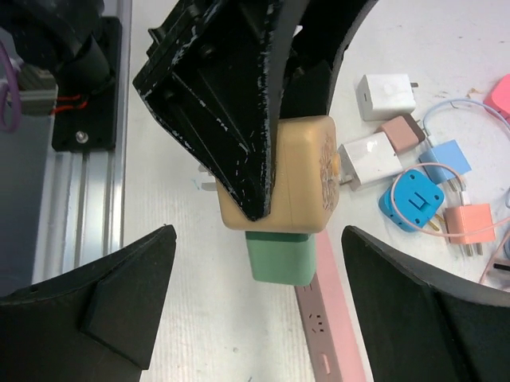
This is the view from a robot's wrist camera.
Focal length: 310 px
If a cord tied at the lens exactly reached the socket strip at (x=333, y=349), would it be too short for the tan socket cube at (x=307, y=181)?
No.
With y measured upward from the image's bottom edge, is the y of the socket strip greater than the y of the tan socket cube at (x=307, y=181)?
No.
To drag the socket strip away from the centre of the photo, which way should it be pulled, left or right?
Right.
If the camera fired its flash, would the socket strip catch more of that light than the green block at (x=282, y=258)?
No.
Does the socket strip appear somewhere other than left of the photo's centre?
Yes.
